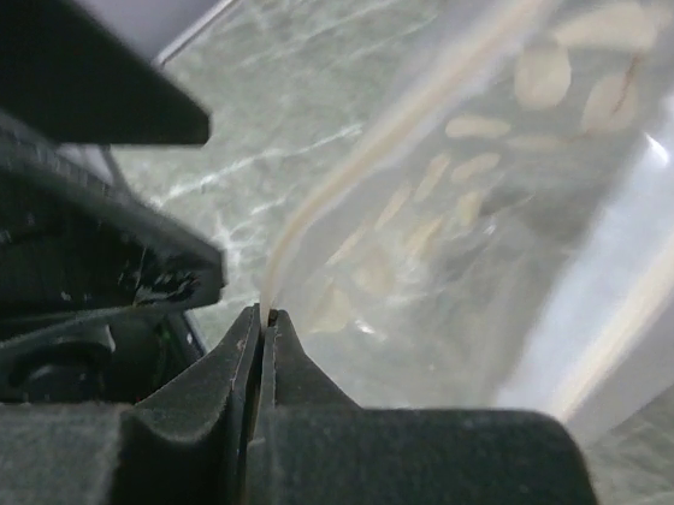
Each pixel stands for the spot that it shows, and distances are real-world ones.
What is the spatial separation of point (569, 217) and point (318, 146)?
0.176 metres

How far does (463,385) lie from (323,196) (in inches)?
6.19

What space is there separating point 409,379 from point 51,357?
19.9cm

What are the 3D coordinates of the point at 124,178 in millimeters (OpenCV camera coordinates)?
(-185, -64, 438)

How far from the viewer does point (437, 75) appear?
0.377m

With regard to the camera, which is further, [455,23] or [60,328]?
[455,23]

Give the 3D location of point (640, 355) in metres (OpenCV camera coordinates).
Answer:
(0.157, 0.053, 0.286)

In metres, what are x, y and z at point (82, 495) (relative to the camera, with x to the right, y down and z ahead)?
(-0.015, 0.014, 0.029)

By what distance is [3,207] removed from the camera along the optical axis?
8.4 centimetres

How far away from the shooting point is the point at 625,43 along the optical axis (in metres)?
0.344

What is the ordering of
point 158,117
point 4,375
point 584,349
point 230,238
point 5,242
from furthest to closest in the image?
point 230,238 → point 584,349 → point 4,375 → point 158,117 → point 5,242

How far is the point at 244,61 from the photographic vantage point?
1.441 feet

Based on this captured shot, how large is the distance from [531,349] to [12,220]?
0.277 m

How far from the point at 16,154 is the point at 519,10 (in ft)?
1.224

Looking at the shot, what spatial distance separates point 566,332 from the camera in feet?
0.980

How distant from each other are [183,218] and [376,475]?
1.302ft

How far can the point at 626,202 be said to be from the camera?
312 millimetres

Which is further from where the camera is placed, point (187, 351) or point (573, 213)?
point (187, 351)

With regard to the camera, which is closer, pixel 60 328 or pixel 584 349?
pixel 60 328

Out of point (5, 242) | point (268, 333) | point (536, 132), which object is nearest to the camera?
point (5, 242)

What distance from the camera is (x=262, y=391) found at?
8.7 centimetres

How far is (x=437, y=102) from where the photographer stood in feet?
1.209

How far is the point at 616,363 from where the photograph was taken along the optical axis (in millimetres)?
288
